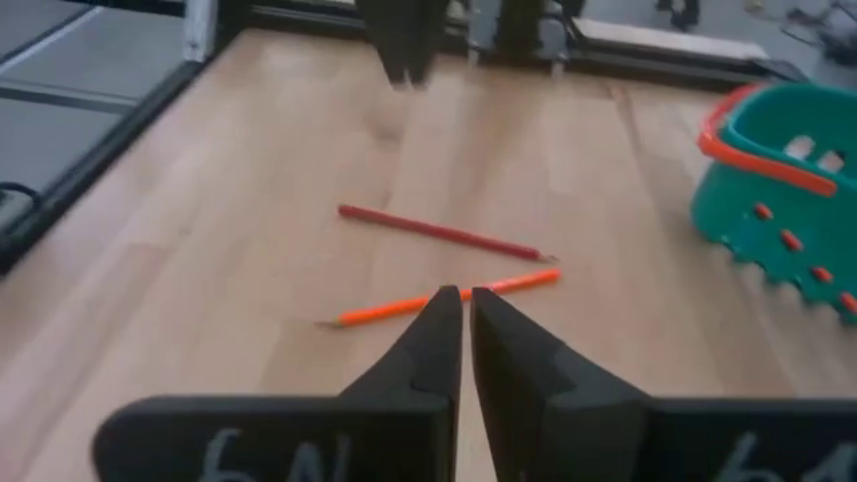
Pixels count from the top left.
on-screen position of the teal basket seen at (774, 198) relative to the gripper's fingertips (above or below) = above
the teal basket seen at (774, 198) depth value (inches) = 12
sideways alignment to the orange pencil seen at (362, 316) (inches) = left: 2
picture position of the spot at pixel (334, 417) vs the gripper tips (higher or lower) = lower
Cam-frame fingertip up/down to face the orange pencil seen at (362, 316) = down
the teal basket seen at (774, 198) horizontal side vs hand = right
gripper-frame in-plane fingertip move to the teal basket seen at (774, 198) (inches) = right: 9, then down: 1
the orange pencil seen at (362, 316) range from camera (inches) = 11
